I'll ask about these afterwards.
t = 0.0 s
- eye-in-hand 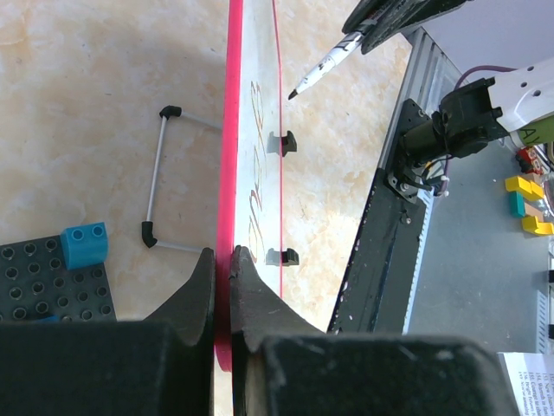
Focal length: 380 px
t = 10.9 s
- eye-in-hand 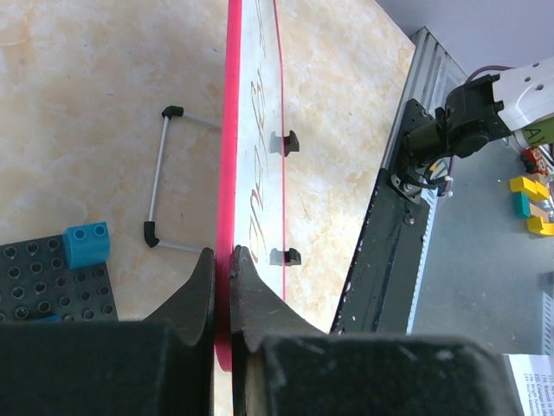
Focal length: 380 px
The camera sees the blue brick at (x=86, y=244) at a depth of 0.300 m.
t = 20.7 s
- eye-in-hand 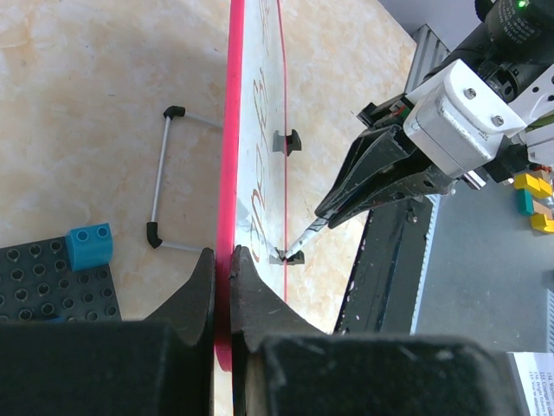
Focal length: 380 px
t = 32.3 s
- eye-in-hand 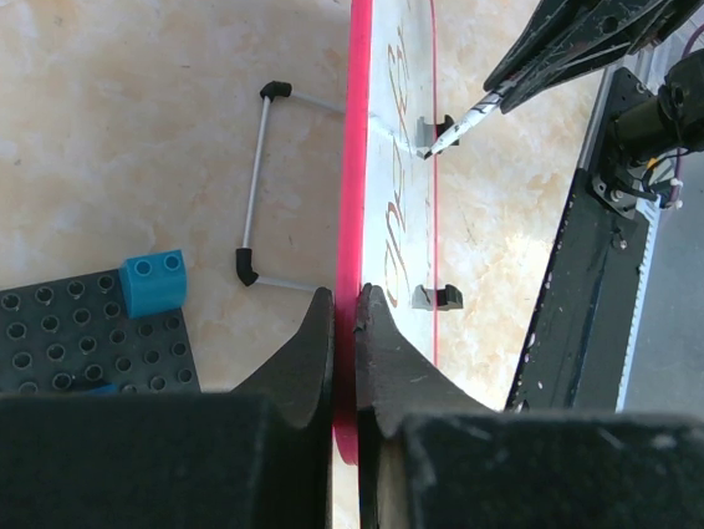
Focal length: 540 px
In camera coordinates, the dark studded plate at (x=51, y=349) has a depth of 0.289 m.
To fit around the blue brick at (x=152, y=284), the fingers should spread 0.034 m.
